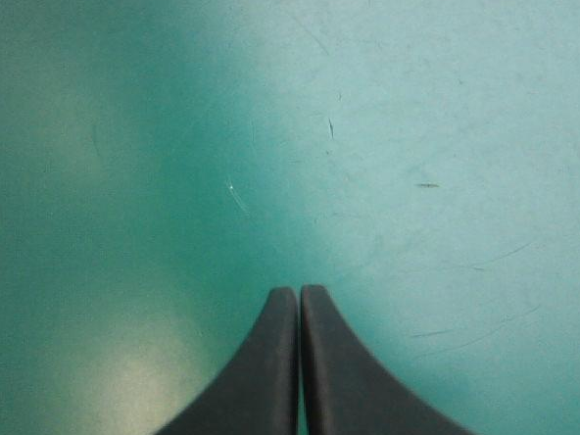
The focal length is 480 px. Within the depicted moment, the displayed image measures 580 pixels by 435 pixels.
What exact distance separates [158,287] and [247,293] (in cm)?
4.0

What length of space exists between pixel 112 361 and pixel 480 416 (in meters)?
0.154

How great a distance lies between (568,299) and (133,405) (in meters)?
0.186

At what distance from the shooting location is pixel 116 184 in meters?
0.227

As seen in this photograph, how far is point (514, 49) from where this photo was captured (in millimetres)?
221

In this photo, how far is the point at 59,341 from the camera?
8.55 inches

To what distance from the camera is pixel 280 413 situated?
0.068 m

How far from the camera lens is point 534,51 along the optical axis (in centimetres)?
22.0

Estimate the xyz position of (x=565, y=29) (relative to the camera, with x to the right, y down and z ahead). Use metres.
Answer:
(0.126, -0.086, 0.220)

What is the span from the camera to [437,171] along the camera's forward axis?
0.704 feet

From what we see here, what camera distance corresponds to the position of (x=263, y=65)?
230 millimetres

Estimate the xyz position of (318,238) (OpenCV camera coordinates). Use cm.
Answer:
(1.3, 0.9, 21.4)

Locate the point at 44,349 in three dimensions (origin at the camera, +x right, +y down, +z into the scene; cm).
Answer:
(-10.7, 5.7, 21.7)

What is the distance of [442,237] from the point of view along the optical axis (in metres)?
0.210

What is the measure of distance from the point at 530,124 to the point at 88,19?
0.219 m

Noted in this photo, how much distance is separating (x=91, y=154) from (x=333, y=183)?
0.379 ft

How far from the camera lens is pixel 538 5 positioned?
0.732ft

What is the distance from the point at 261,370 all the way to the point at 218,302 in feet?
0.444
